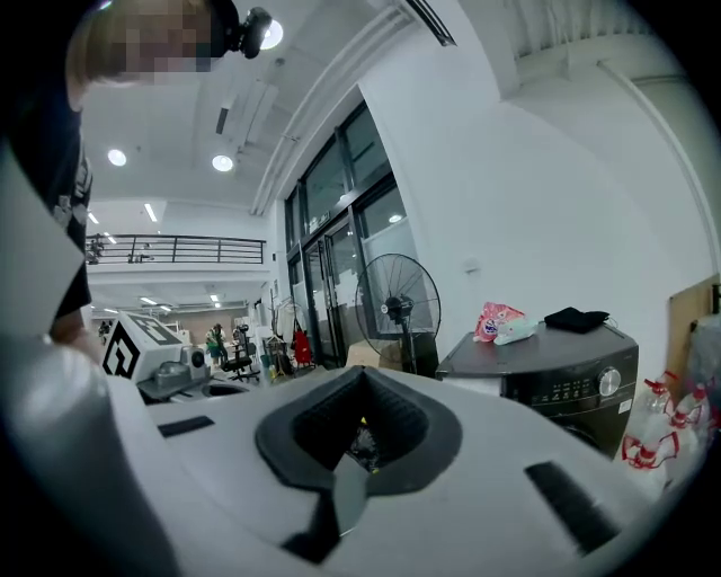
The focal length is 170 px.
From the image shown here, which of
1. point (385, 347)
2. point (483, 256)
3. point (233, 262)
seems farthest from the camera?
point (233, 262)

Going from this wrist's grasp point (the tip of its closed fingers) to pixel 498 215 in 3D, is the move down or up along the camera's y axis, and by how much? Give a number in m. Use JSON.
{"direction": "up", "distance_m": 0.511}

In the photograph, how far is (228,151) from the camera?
2792 mm

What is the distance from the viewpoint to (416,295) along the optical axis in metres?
1.46

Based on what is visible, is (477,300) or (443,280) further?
(443,280)

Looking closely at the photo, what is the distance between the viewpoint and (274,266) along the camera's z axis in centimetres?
409.8

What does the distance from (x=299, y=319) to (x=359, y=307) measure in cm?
147.9

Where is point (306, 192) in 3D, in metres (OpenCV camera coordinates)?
(-1.383, -2.306, 3.846)

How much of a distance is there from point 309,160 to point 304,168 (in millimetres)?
245

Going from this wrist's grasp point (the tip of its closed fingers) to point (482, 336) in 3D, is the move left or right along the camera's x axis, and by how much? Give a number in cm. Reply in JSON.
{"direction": "right", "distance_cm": 52.7}

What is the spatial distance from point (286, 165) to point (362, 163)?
2431 millimetres

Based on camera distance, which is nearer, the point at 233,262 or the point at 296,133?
the point at 296,133

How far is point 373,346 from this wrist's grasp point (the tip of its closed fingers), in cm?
160.0

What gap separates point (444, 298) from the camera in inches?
48.48

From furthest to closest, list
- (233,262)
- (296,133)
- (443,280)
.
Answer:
(233,262) > (296,133) > (443,280)

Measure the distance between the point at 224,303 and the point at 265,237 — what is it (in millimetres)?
2678

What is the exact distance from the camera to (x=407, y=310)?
121.7 cm

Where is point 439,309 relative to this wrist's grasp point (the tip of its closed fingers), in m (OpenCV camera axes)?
(0.446, 0.090, 0.799)

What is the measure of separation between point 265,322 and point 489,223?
4.98m

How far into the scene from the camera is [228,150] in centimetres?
277.1

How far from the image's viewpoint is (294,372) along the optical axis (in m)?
2.72

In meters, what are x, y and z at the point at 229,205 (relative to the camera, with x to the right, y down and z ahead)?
(-4.035, -2.383, 4.109)

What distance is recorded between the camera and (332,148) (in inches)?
120.79

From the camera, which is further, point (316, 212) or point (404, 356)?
point (316, 212)

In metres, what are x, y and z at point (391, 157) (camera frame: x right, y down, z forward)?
(0.305, -1.324, 1.518)

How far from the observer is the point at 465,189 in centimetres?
105.3

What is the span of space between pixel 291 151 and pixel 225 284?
13.418ft
